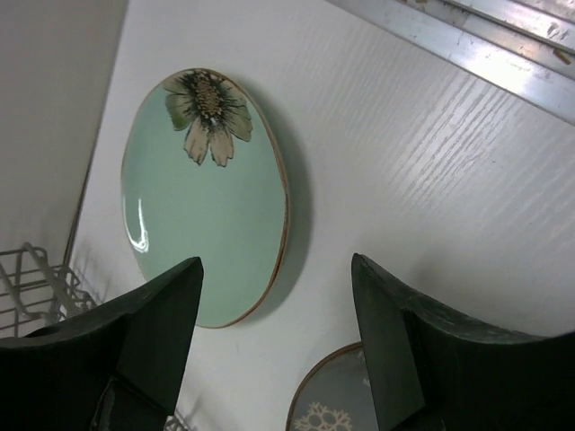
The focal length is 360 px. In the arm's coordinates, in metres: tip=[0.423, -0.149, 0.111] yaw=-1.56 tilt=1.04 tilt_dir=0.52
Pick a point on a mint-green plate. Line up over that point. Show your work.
Mint-green plate: pixel (216, 208)
Going straight down, the gripper lands at: (367, 246)
Gap right in the picture ≈ -0.131 m
Gap up in the picture ≈ 0.024 m
Picture right, in the arm's axes = (cos(yaw), sin(yaw)) = (cos(-1.56), sin(-1.56)) = (0.011, -1.000)
Picture up, in the arm's axes = (-sin(yaw), cos(yaw)) = (1.000, 0.011)
Move = gap right × picture right + gap up × picture up = -0.131 × (0.011, -1.000) + 0.024 × (1.000, 0.011) = (0.023, 0.131) m
New position = tip + move = (0.423, -0.149) + (0.023, 0.131) = (0.446, -0.018) m
Length of the move = √(0.023² + 0.131²) = 0.133 m
Lined up already (within 0.02 m)? 0.133 ≥ 0.02, so no
